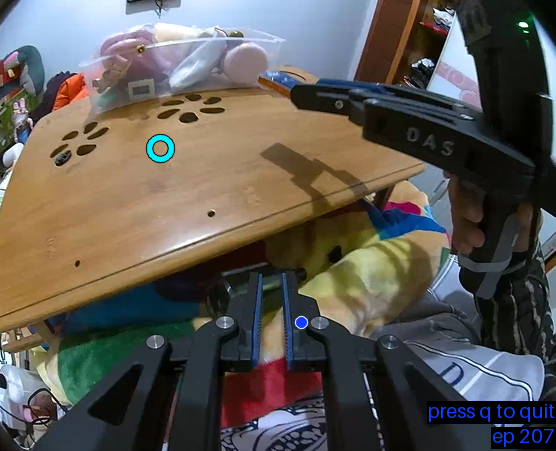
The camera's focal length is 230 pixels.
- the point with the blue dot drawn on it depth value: 0.08 m.
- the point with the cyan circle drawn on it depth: 0.17 m.
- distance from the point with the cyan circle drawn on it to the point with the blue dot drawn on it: 0.17 m.
